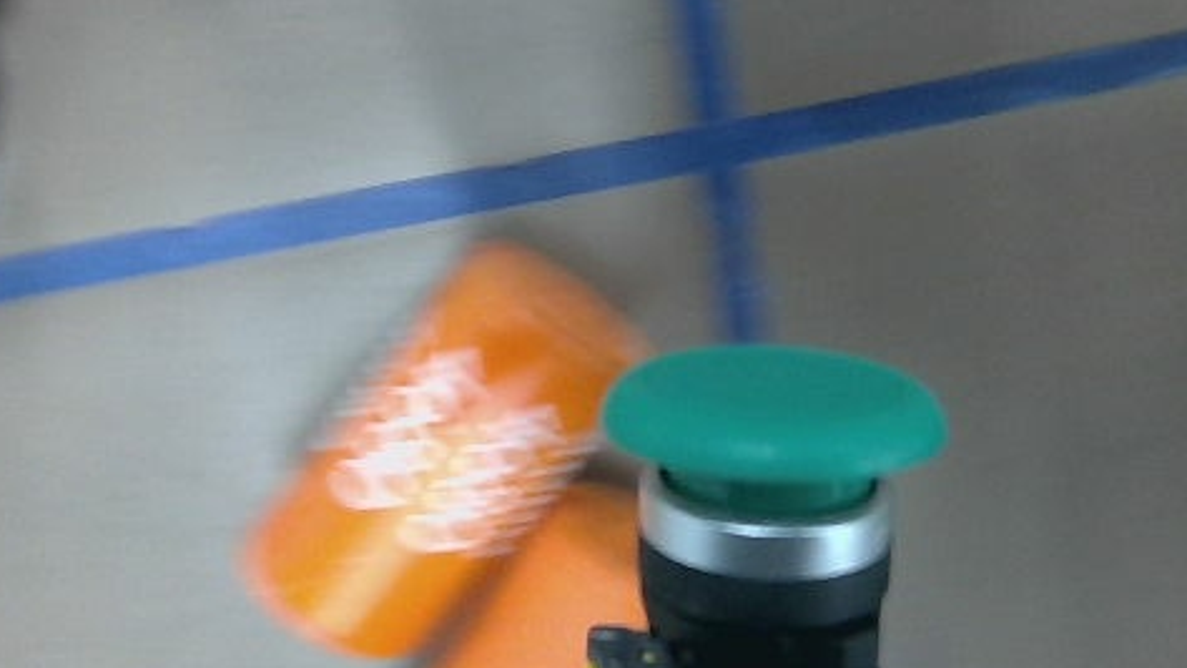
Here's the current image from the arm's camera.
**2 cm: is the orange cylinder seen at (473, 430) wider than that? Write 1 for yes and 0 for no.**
1

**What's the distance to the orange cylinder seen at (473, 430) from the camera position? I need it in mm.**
It's about 248 mm away.

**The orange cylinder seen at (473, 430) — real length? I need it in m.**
Looks like 0.099 m.

